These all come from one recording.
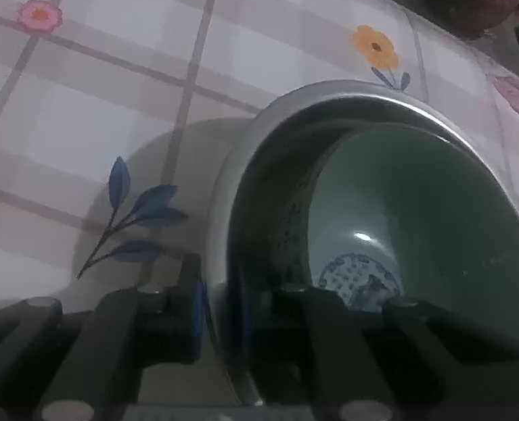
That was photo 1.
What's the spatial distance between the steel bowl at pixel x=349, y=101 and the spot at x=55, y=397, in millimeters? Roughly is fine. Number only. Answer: 159
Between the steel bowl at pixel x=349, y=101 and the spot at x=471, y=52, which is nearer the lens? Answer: steel bowl at pixel x=349, y=101
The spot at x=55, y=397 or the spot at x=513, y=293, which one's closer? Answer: spot at x=55, y=397
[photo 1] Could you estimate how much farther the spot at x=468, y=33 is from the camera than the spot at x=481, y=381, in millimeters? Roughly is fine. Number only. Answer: 388
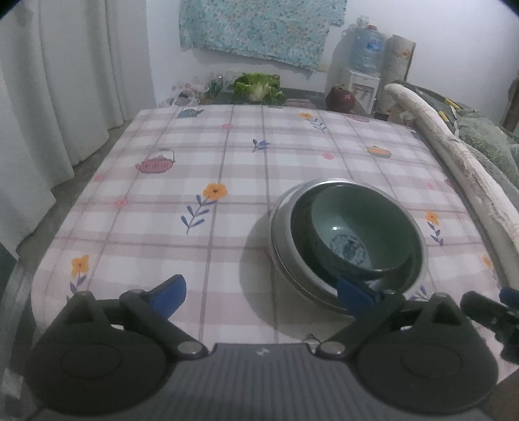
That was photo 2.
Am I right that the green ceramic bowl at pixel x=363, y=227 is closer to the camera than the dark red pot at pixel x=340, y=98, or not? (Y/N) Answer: Y.
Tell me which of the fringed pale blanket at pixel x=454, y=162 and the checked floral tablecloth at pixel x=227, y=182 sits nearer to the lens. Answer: checked floral tablecloth
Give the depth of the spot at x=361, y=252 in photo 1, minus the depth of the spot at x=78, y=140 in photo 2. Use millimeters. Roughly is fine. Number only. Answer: -902
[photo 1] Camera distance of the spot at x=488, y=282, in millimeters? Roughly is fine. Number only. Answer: 206
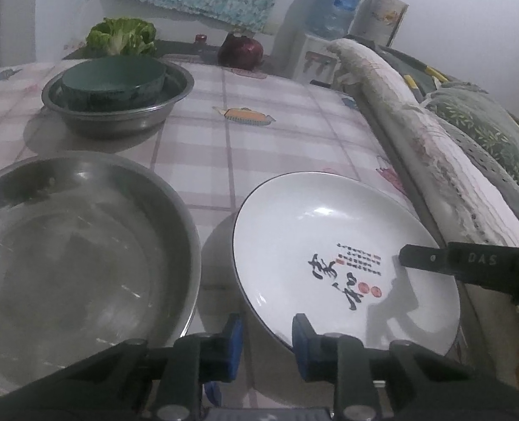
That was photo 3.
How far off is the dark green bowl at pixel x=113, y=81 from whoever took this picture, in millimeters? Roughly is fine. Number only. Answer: 337
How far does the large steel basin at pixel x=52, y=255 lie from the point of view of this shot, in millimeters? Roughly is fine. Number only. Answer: 186
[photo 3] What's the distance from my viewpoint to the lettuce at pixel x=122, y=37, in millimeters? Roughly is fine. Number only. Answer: 567
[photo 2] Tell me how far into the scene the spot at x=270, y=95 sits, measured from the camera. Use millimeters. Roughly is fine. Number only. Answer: 679
